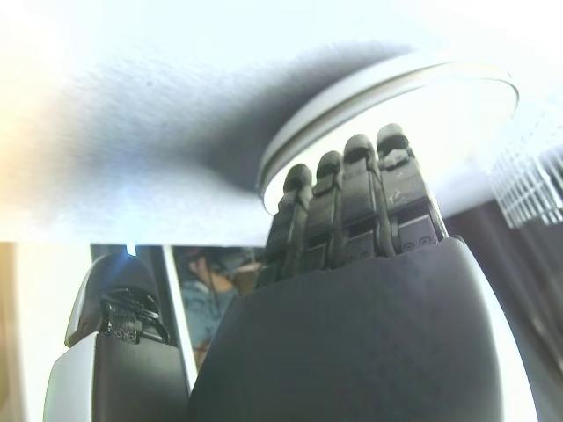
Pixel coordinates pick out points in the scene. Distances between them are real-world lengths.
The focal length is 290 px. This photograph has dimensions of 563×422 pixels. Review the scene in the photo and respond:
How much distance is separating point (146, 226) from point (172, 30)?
20.4 cm

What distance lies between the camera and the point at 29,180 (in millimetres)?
168

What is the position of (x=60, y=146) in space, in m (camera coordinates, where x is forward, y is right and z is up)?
(0.153, -0.129, 0.042)

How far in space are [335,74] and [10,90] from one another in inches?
6.13

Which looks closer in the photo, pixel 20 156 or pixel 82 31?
pixel 82 31

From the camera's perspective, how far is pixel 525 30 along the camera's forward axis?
193 millimetres

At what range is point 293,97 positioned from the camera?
0.587 feet

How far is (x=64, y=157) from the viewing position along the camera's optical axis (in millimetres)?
161

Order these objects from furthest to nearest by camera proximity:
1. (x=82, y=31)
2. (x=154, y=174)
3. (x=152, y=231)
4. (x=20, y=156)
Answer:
(x=152, y=231) > (x=154, y=174) > (x=20, y=156) > (x=82, y=31)

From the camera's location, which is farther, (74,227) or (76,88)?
(74,227)

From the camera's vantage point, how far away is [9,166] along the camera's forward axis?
0.153 meters

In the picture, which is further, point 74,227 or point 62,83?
point 74,227

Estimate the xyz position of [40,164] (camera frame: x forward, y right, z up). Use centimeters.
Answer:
(15.9, -14.6, 3.3)

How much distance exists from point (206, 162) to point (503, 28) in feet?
0.718

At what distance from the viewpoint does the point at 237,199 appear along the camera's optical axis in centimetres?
28.7

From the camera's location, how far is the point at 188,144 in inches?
7.39

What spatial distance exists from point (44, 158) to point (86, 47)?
0.262 feet

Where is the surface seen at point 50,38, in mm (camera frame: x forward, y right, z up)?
(104, -93, 69)

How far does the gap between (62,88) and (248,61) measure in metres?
0.084

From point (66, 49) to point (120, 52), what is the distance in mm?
19

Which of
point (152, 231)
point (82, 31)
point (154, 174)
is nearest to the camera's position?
point (82, 31)

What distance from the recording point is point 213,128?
0.182 m

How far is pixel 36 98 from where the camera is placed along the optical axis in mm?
123
